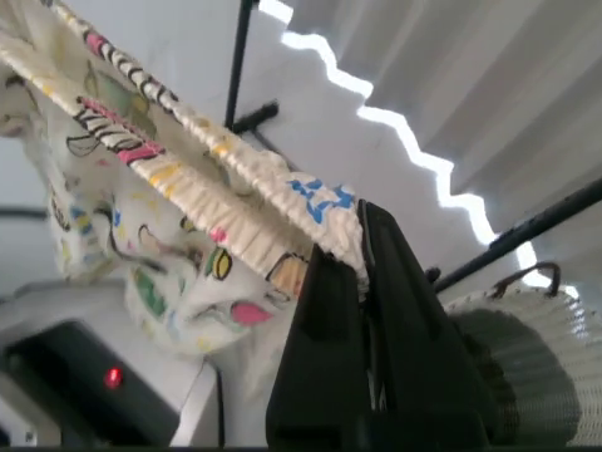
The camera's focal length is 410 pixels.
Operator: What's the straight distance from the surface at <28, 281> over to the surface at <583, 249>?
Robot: Around 1.64 m.
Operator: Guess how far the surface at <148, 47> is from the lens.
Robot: 1.31 m or so.
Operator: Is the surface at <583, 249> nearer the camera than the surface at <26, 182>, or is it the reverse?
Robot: The surface at <26, 182> is nearer.
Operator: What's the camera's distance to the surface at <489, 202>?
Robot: Depth: 1.38 m.
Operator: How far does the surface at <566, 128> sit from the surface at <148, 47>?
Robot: Just about 1.31 m.
